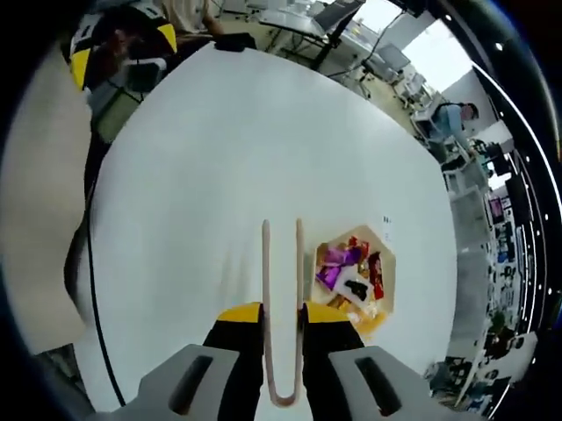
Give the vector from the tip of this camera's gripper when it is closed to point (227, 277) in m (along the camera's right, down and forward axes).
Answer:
(-0.089, 0.029, 0.110)

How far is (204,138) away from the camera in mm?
280

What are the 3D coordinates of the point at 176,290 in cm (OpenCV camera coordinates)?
(-14.4, 10.1, 20.5)

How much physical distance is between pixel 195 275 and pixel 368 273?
0.292 metres

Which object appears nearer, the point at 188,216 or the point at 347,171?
the point at 188,216

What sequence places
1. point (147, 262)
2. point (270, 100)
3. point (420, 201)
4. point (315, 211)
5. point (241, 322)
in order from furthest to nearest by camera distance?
1. point (420, 201)
2. point (270, 100)
3. point (315, 211)
4. point (147, 262)
5. point (241, 322)

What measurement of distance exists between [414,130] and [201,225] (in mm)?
3925

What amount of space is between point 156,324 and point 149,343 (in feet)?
0.125

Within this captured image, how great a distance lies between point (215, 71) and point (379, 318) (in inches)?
25.91

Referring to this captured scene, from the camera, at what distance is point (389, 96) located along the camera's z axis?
2764 mm

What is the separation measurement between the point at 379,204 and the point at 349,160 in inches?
4.97

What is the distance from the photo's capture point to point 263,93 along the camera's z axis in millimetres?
363

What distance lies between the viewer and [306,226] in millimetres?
304

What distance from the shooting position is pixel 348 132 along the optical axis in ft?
1.410

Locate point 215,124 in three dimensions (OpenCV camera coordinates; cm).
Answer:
(-12.6, -16.7, 29.5)

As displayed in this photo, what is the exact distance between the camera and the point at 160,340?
0.562 feet

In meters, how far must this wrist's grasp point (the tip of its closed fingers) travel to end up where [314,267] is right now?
0.130

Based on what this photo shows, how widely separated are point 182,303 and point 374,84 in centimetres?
410.7

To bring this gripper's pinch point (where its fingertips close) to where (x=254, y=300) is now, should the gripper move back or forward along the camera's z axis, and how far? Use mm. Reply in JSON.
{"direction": "forward", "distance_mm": 112}

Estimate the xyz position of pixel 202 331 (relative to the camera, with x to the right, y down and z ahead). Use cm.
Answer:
(-11.2, 15.9, 20.1)

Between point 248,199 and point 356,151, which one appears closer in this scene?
point 248,199

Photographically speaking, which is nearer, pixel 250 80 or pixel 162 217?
pixel 162 217

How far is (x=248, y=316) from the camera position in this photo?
8.2 centimetres

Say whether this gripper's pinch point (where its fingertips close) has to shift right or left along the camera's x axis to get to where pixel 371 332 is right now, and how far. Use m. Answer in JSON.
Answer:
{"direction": "right", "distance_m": 0.146}

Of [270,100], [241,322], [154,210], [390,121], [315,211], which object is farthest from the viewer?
[390,121]

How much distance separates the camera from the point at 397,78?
2.813 metres

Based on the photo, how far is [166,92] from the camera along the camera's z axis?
274mm
